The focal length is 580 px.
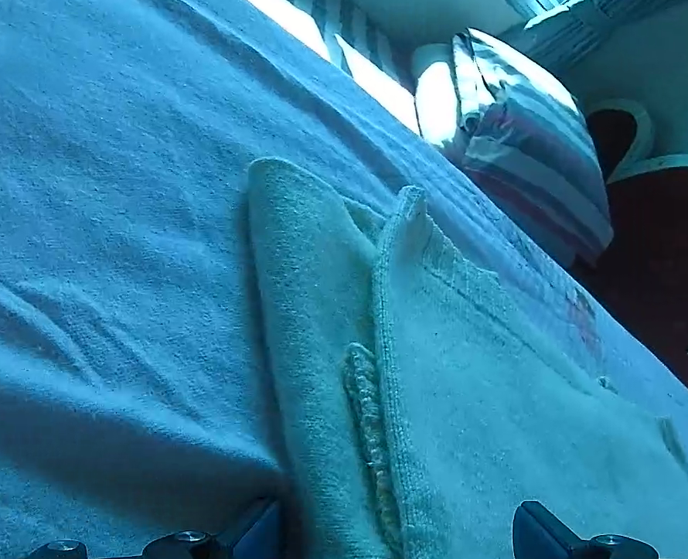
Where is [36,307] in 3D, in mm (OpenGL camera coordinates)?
(-75, -4, -126)

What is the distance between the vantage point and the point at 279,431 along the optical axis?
15.9 centimetres

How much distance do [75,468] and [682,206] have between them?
172.1cm

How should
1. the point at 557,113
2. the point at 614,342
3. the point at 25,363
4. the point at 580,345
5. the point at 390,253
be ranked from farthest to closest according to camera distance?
the point at 557,113, the point at 614,342, the point at 580,345, the point at 390,253, the point at 25,363

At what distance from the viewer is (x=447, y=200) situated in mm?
355

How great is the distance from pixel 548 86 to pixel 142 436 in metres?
1.63

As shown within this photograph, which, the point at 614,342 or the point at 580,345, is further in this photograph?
the point at 614,342

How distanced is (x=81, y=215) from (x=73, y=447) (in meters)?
0.07

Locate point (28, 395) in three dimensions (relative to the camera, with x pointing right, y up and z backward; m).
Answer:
(-0.070, -0.023, -0.113)

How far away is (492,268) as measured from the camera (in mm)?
357

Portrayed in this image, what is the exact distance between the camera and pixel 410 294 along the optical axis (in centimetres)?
21.4

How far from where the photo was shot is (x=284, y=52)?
1.044 ft

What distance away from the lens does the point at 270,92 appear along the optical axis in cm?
27.5

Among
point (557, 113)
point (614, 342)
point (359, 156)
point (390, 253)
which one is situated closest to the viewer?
point (390, 253)

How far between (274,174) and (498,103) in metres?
1.25

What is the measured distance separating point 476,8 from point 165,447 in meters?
1.95

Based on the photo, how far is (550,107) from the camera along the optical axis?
1407 millimetres

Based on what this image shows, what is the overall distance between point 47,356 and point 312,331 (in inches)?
3.00

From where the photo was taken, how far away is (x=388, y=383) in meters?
0.16

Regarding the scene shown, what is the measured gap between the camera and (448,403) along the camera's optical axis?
7.32 inches

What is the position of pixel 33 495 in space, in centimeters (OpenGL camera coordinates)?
(-6.5, -4.1, -10.1)

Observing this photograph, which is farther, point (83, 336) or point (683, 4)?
point (683, 4)

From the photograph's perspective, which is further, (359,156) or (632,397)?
(632,397)
